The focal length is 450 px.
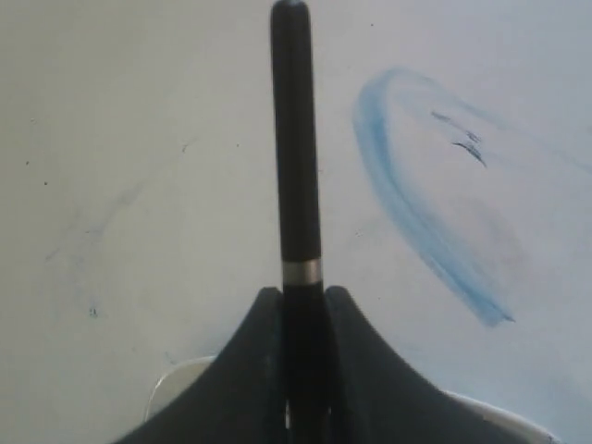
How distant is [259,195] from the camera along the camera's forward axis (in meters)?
0.288

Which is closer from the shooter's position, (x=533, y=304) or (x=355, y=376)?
(x=355, y=376)

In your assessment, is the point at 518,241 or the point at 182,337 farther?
the point at 182,337

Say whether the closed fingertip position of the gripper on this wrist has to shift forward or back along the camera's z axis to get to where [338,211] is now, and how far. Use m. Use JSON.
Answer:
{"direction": "forward", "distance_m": 0.154}

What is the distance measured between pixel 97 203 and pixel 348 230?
0.175 meters

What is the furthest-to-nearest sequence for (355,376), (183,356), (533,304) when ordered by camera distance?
(183,356), (533,304), (355,376)

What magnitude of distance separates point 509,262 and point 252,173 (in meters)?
0.158

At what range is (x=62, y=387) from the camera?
0.309 meters

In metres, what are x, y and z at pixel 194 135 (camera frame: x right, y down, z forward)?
(-0.067, -0.044, 0.303)

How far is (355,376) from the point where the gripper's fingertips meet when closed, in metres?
0.043

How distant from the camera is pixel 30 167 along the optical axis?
1.094 ft

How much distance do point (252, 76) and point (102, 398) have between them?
0.232 meters

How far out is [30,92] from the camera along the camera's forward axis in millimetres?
340

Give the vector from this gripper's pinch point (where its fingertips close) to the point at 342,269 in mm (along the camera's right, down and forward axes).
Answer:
(27, 6, 150)

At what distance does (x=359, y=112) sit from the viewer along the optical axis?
0.909ft

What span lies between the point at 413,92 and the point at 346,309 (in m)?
0.196

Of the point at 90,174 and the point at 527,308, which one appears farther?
the point at 90,174

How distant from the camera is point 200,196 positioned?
0.298 metres

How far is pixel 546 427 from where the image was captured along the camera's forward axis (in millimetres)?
236

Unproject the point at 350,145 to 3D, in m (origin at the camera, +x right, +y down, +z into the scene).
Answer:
(0.033, -0.034, 0.276)

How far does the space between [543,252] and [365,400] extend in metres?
0.212

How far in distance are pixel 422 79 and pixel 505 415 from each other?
184mm

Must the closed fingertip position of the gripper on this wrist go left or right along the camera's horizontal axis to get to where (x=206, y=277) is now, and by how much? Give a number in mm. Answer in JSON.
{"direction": "left", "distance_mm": 58}

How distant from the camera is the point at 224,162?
0.296 metres

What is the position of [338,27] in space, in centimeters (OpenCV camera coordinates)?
(2.7, -10.9, 28.6)

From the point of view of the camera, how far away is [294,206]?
0.321ft

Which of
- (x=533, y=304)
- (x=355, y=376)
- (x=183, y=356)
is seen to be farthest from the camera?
(x=183, y=356)
